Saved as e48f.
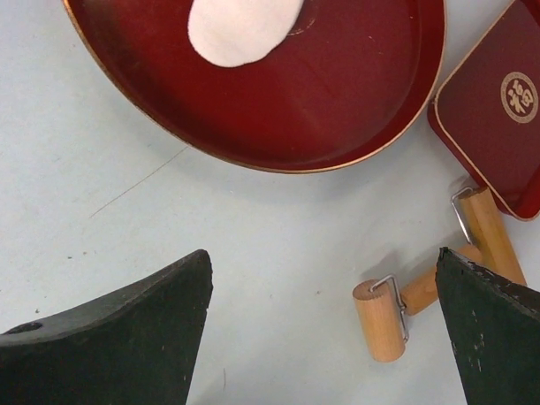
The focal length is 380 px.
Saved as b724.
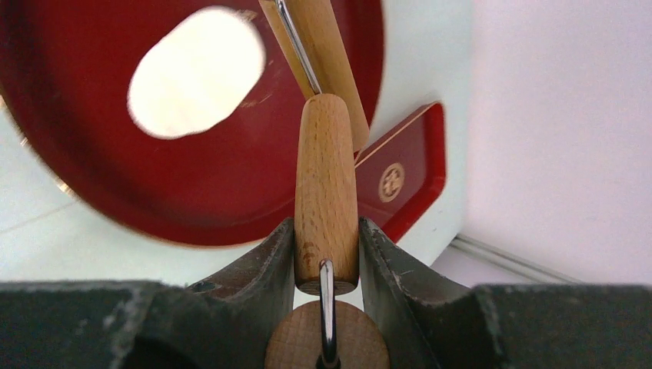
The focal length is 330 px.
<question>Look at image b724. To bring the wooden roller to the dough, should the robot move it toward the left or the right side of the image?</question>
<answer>left</answer>
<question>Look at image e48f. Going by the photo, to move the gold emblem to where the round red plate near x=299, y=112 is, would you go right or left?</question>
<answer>left</answer>
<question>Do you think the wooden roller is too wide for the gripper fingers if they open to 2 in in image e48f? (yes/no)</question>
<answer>no</answer>
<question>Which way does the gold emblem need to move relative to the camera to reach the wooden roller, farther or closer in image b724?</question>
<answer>closer</answer>
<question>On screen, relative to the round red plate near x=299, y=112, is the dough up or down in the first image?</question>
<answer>up</answer>
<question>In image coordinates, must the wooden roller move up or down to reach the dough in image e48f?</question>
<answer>up</answer>
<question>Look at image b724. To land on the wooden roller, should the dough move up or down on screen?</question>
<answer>down</answer>
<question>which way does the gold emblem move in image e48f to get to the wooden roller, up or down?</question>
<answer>down</answer>
